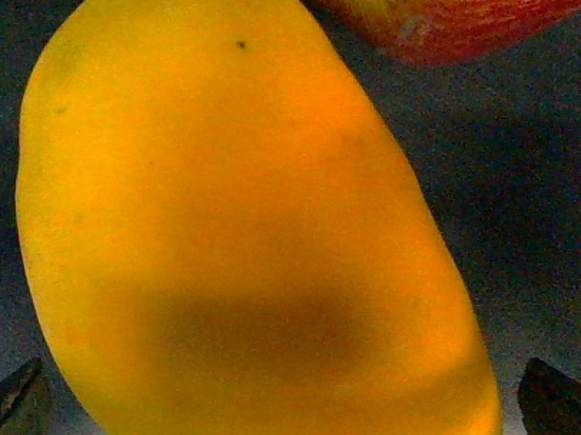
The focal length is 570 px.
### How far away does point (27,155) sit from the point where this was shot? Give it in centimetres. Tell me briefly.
Roughly 7.8 cm.

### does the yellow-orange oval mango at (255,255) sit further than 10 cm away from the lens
No.

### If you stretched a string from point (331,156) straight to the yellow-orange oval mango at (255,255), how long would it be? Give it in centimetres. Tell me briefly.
Somewhere around 1.6 cm.

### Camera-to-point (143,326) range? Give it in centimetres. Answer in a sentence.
The depth is 7.0 cm.

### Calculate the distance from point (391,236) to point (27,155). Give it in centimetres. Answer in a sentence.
I get 5.2 cm.

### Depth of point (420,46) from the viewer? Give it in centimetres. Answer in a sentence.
The camera is 8.9 cm from point (420,46).

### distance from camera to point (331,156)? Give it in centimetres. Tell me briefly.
About 7.6 cm from the camera.

